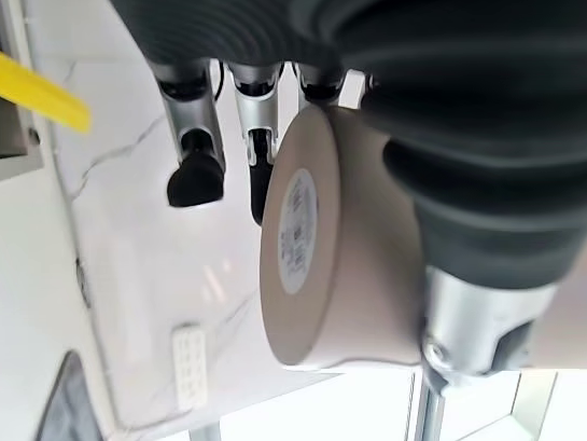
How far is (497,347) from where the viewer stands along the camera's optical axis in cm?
7.6

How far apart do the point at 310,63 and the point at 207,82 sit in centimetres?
5.0

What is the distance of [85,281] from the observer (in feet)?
2.12

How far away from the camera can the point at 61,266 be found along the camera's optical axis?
21.19 inches

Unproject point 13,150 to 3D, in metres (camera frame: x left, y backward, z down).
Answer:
(0.335, -0.415, -0.083)

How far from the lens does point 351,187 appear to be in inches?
3.36

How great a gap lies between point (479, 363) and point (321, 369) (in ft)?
0.14

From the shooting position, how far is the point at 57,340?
0.46 meters

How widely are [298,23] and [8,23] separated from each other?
55.6 centimetres

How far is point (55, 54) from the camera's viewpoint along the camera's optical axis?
0.56 metres

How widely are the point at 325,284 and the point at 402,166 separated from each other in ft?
0.12

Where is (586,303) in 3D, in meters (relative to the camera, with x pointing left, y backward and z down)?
(-0.084, -0.091, 0.024)

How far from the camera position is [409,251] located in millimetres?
85

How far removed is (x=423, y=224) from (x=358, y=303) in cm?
2.9

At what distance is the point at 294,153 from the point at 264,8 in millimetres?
52

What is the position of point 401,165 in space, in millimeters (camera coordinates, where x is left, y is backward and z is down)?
(-21, -65, -11)

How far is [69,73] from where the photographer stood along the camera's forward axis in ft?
1.90

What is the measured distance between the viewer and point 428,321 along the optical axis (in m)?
0.09

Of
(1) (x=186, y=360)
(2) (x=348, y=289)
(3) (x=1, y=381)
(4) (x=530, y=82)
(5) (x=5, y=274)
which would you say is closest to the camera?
(4) (x=530, y=82)

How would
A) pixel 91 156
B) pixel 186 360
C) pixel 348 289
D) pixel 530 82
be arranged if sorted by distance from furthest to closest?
pixel 186 360 → pixel 91 156 → pixel 348 289 → pixel 530 82

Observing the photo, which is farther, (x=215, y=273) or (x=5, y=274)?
(x=215, y=273)

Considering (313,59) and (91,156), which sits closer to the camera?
(313,59)

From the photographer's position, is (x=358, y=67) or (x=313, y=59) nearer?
(x=358, y=67)
